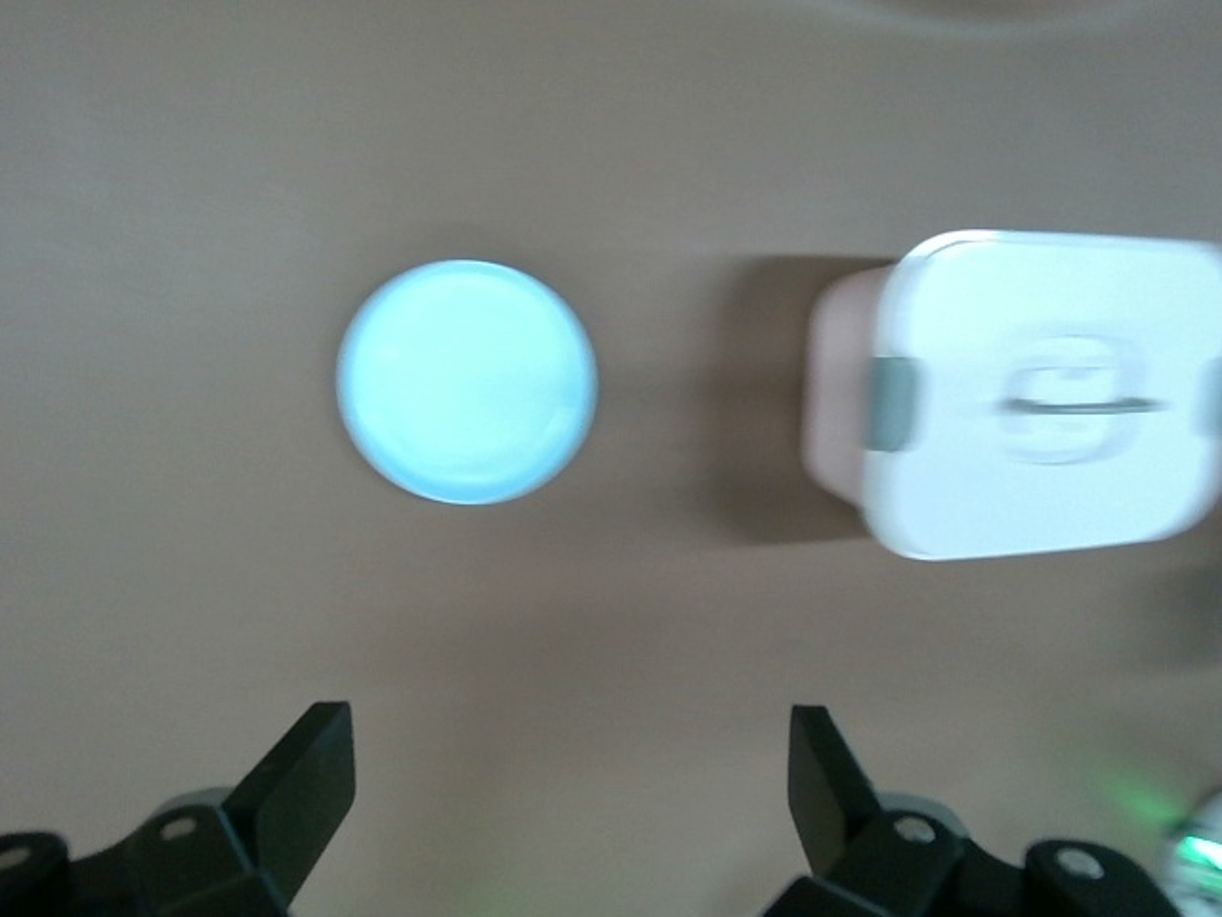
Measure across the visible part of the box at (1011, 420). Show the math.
Actual size: about 24.1 cm
Edges: (1011, 232), (1011, 554)
Apparent size = 554 - 232 = 322 px
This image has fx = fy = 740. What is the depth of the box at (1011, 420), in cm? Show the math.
Distance from the camera = focal length * actual size / apparent size = 740 * 24.1 / 322 = 55.4 cm
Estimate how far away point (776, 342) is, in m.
0.644
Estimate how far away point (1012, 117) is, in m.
0.661
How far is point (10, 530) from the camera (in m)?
0.518
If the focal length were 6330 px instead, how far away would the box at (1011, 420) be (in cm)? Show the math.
Distance from the camera = focal length * actual size / apparent size = 6330 * 24.1 / 322 = 473.8 cm
